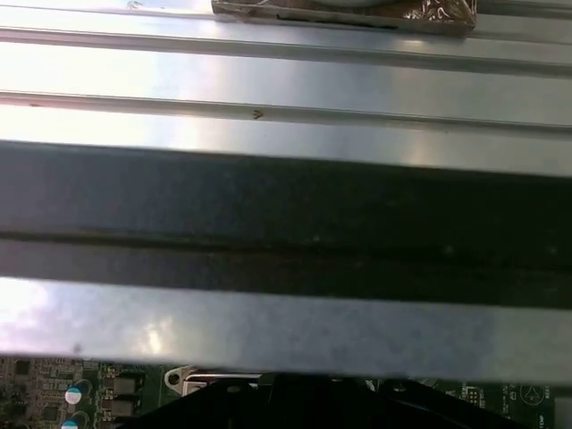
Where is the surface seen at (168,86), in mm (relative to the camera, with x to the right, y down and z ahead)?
(-70, -80, 214)

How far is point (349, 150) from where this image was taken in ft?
0.704

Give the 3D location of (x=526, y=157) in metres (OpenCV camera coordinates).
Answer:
(0.149, -0.037, 0.215)

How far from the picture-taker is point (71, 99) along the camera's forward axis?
0.213 meters

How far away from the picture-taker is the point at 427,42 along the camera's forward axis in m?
0.218

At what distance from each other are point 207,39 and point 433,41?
14.0 cm

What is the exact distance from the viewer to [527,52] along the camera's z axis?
220 mm

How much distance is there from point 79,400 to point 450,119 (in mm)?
250

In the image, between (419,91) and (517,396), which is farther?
(419,91)

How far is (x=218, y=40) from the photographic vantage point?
0.216 meters

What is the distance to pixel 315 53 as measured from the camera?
0.219 meters

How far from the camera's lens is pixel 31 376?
6.76 inches

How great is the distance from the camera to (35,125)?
21.0cm

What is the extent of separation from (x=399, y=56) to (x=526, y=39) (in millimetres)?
82

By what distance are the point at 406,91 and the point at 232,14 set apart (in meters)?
0.116

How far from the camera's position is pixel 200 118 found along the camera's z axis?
215mm

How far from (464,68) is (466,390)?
0.609ft

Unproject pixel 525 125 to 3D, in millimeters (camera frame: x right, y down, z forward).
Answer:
(148, -57, 216)

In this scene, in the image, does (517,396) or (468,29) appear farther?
(468,29)
